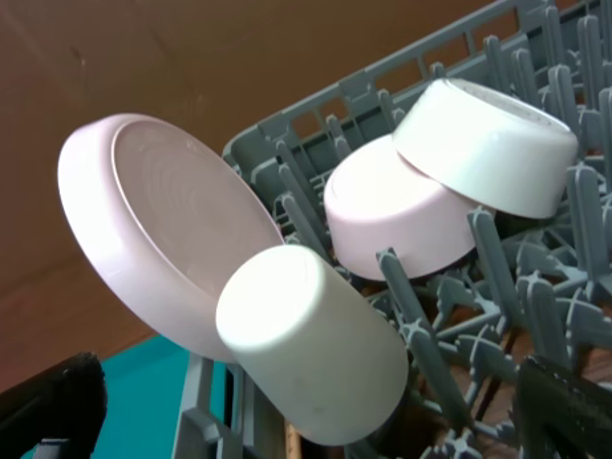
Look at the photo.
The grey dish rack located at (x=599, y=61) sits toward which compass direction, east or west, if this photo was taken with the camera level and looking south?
west
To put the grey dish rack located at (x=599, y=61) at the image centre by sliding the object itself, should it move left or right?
left
